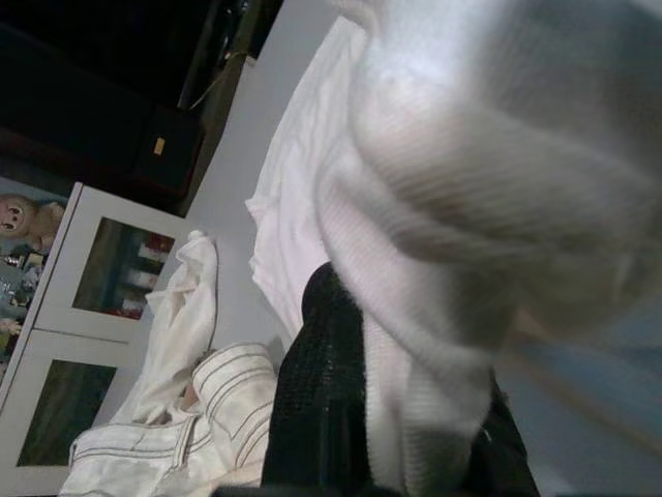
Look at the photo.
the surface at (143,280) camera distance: 48.6 inches
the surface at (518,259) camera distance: 2.5 inches
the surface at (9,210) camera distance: 49.4 inches
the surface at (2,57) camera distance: 41.5 inches
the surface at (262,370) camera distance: 12.7 inches
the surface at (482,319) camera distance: 2.7 inches
